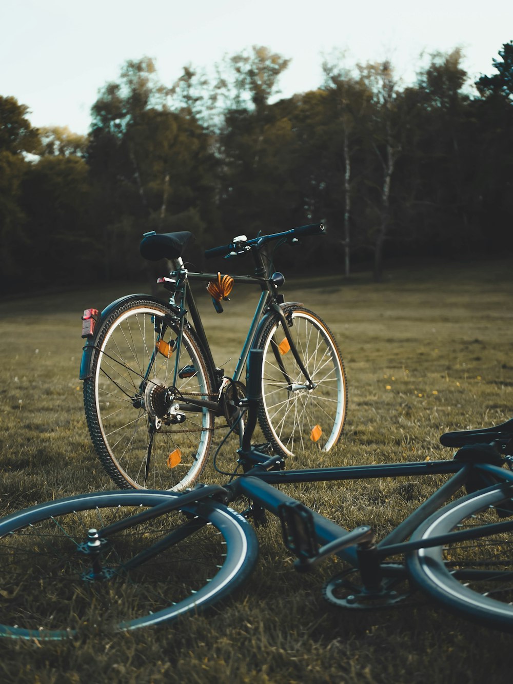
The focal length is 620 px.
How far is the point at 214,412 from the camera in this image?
11.3 ft

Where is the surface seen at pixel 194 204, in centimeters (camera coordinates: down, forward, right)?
(-939, 4272, -427)

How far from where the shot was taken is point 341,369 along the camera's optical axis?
4.38 m

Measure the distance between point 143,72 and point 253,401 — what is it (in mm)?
39685

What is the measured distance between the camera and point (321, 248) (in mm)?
48438

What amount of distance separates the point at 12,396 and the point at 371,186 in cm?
3421

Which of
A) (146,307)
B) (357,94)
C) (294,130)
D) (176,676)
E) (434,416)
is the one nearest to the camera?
(176,676)

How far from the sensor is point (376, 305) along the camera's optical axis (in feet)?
90.0

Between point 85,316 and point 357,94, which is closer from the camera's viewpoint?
point 85,316

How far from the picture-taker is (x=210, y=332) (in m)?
15.6

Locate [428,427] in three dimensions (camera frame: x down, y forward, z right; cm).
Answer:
(64, 468, 129)

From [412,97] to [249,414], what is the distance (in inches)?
1401

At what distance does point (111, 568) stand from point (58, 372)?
654cm

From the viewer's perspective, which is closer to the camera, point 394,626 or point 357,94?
point 394,626

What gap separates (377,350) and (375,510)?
8.34 m

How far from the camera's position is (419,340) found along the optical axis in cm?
1252

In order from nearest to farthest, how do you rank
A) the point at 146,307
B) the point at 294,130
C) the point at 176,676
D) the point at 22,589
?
the point at 176,676 → the point at 22,589 → the point at 146,307 → the point at 294,130

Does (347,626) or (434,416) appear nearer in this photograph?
(347,626)

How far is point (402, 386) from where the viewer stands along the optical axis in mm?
6797

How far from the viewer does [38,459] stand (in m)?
3.88

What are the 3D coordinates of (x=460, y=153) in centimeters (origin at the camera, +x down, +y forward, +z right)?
(-1317, 4344, 1422)

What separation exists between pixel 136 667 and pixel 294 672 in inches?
16.5

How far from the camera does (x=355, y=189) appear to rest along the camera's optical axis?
3872cm
